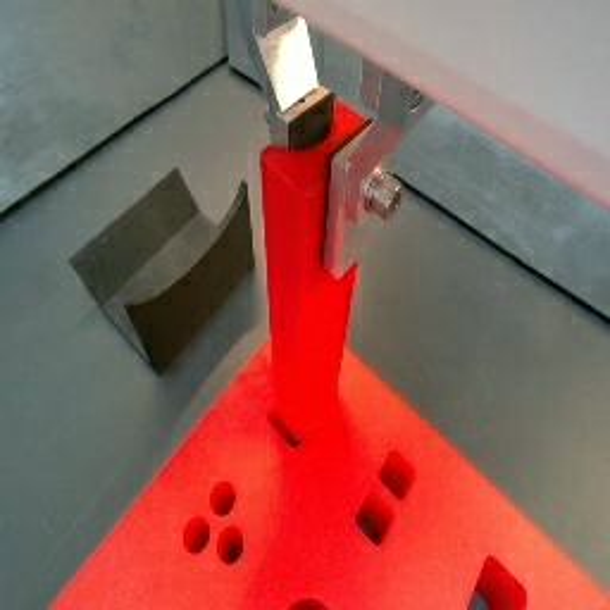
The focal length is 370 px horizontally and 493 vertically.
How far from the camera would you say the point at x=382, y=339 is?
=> 33 cm, roughly.
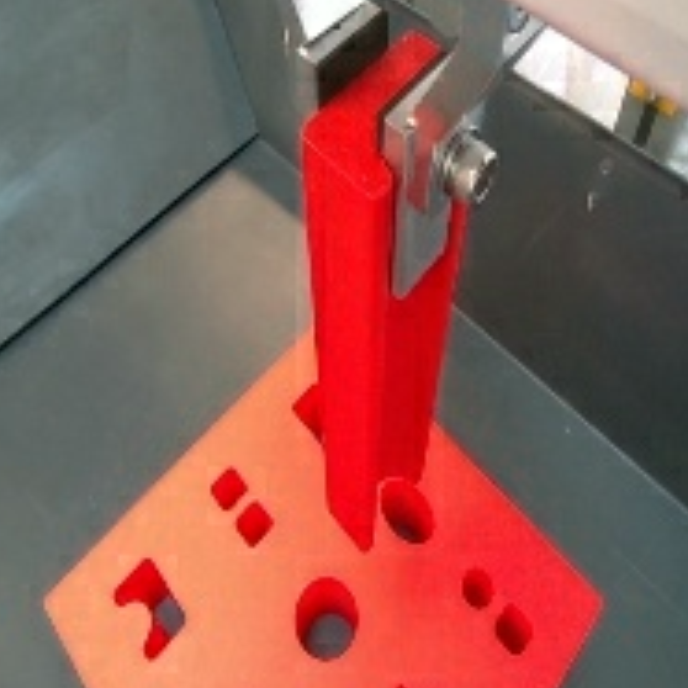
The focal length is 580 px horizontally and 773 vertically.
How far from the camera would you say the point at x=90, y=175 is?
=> 50 cm, roughly.
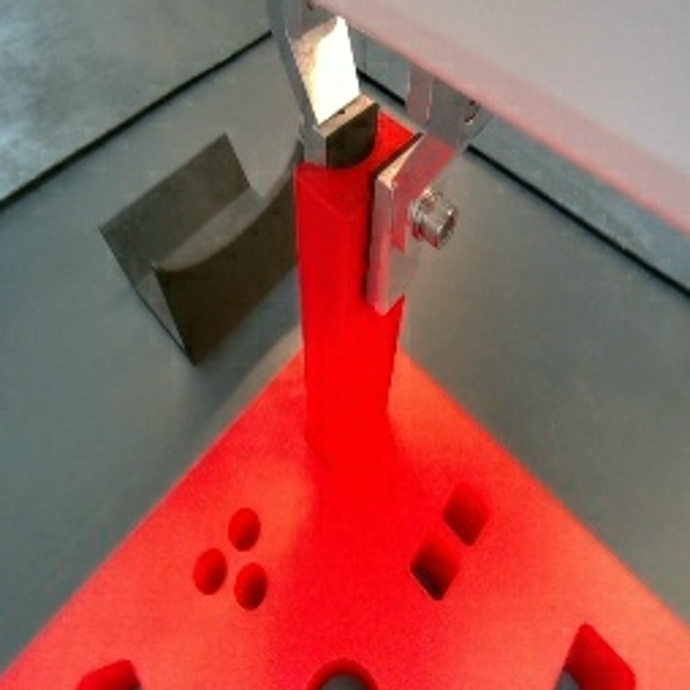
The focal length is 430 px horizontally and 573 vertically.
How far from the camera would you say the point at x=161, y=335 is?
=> 31 cm, roughly.
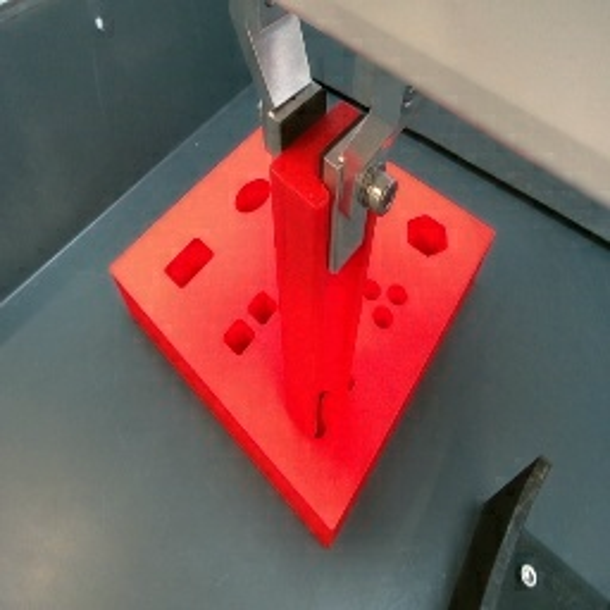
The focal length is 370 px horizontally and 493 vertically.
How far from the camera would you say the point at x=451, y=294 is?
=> 28 cm, roughly.
